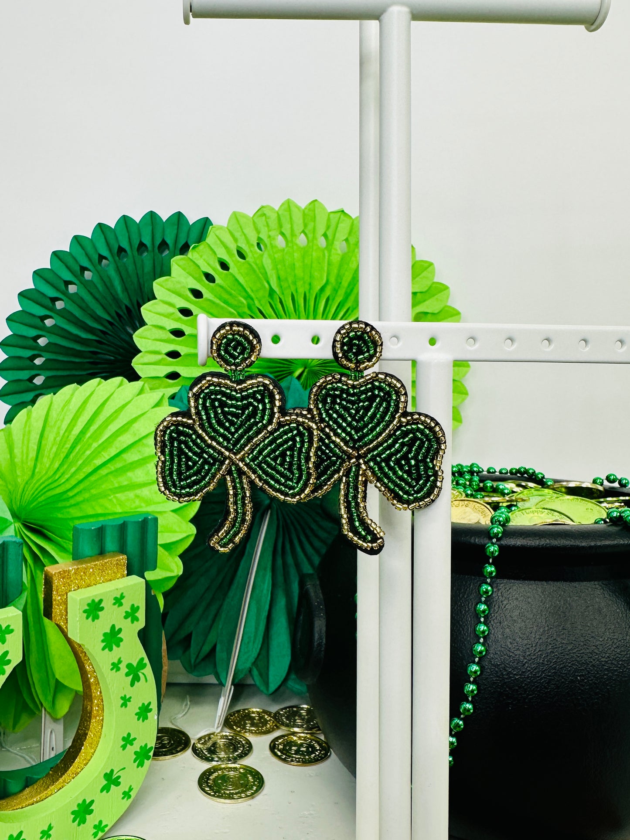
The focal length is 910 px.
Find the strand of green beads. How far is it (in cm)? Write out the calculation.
Location: (489, 569)
Edges: (451, 766), (499, 469)
Size in the image = sqrt((499 - 451)**2 + (766 - 469)**2) = 301 px
Actual size ~ 12.9 cm
Distance from the camera = focal length * actual size / size in the image = 910 * 12.9 / 301 = 39.0 cm
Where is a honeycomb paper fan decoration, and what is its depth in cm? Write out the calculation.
Location: (270, 289)
Edges: (144, 307), (434, 266)
Size in the image = sqrt((434 - 144)**2 + (307 - 266)**2) = 293 px
Actual size ~ 18.2 cm
Distance from the camera = focal length * actual size / size in the image = 910 * 18.2 / 293 = 56.5 cm
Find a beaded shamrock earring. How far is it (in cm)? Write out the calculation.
Location: (236, 438)
Edges: (229, 549), (240, 322)
Size in the image = sqrt((240 - 229)**2 + (549 - 322)**2) = 227 px
Actual size ~ 8.4 cm
Distance from the camera = focal length * actual size / size in the image = 910 * 8.4 / 227 = 33.7 cm
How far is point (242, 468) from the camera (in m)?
0.335
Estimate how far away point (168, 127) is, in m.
0.602
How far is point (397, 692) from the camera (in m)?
0.360
